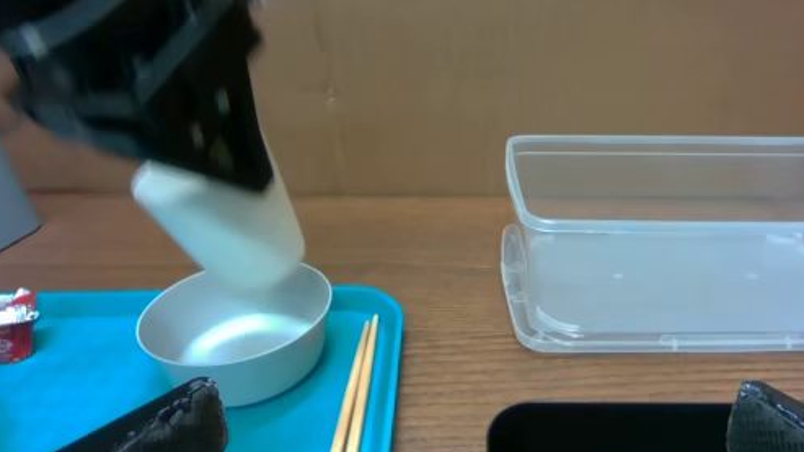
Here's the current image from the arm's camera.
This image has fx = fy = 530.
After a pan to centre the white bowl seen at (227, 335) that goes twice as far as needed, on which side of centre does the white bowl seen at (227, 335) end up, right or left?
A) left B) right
B
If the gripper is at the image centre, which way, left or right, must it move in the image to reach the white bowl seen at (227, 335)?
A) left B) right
A
